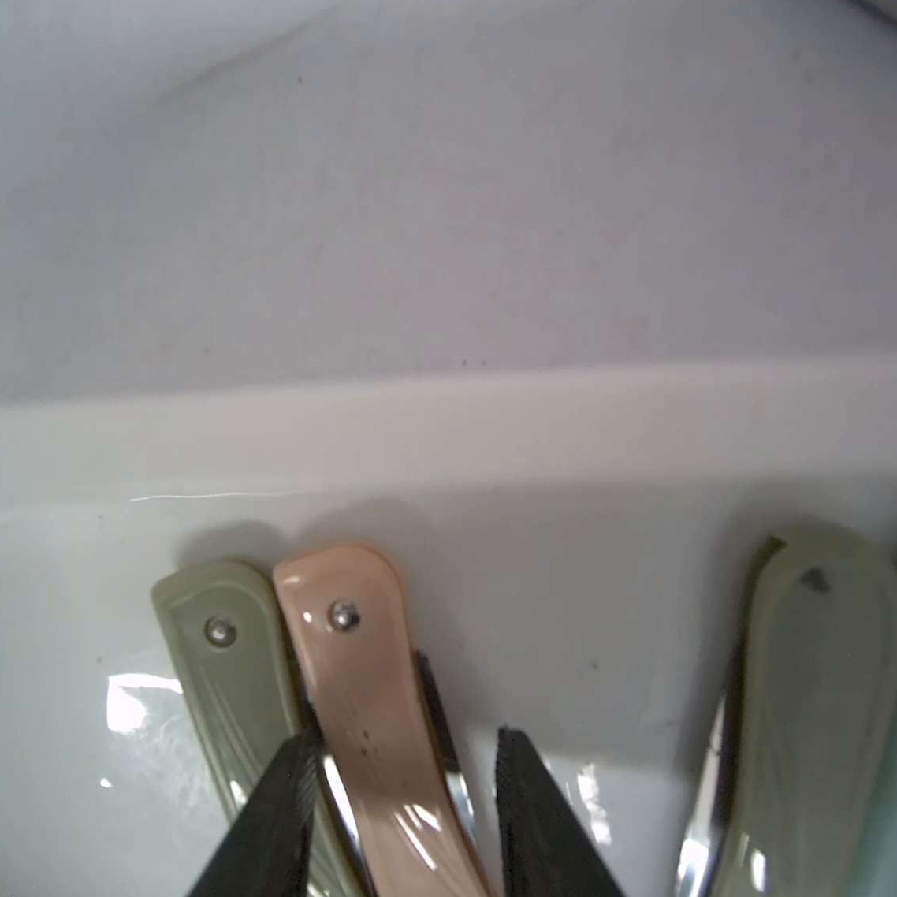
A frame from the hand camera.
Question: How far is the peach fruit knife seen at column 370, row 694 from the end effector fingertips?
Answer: 0.014 metres from the fingertips.

